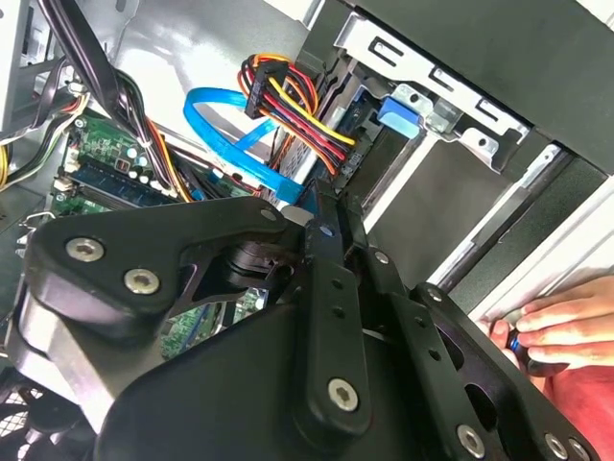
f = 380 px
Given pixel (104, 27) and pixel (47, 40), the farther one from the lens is pixel (47, 40).
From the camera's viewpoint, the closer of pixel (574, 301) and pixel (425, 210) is pixel (425, 210).
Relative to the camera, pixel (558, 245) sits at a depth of 38.2 cm.
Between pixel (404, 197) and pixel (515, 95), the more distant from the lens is pixel (404, 197).
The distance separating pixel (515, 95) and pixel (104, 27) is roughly 22.2 cm.
